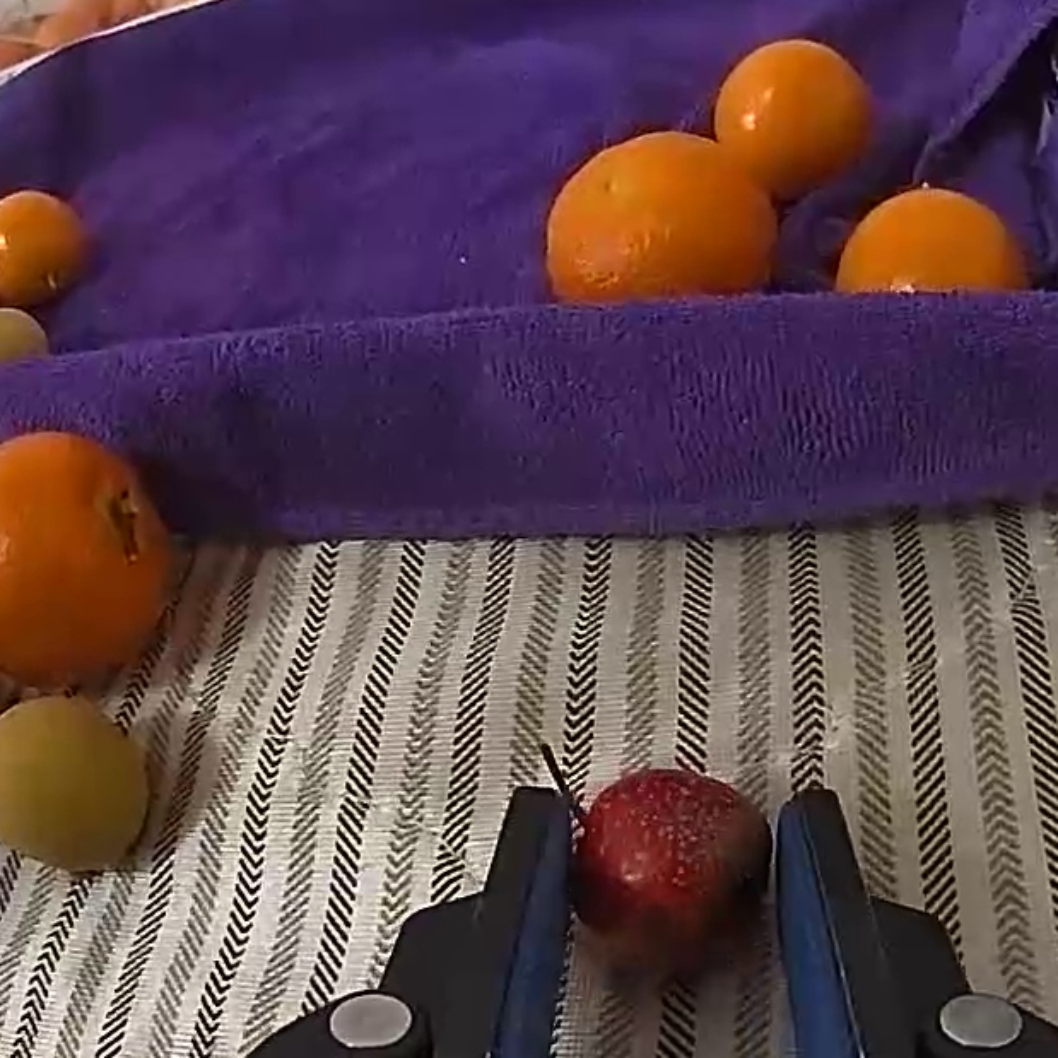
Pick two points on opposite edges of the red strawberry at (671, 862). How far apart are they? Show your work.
Real size ≈ 2.4 cm
Opposite edges: (671, 769), (671, 978)
Apparent size = 978 − 769 = 209 px
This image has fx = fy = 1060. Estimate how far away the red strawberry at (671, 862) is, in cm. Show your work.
Depth = focal length × real size / apparent size = 1060 × 2.4 / 209 = 12.2 cm
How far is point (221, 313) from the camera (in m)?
0.22
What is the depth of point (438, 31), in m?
0.30
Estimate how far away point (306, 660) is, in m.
0.16
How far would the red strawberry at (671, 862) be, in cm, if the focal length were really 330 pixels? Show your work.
Depth = focal length × real size / apparent size = 330 × 2.4 / 209 = 3.8 cm
